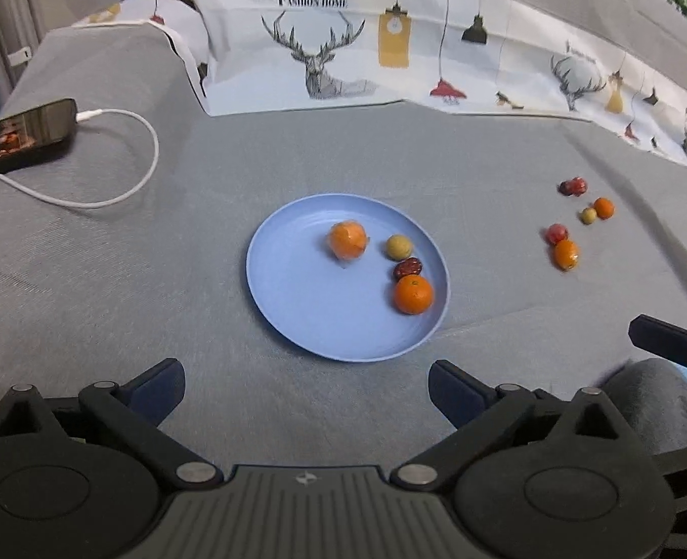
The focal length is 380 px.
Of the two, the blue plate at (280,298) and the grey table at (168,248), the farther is the blue plate.
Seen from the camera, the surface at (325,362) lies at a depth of 31 cm.
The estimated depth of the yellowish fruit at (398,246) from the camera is 38 cm.
